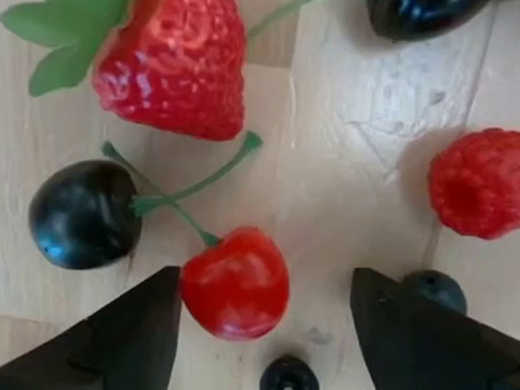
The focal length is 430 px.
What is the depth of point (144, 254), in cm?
11.1
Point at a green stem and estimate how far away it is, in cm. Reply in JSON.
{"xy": [109, 149], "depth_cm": 10.5}
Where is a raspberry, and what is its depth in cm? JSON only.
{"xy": [494, 171], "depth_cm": 8.5}
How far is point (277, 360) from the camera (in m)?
0.115
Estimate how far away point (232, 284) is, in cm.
9.0
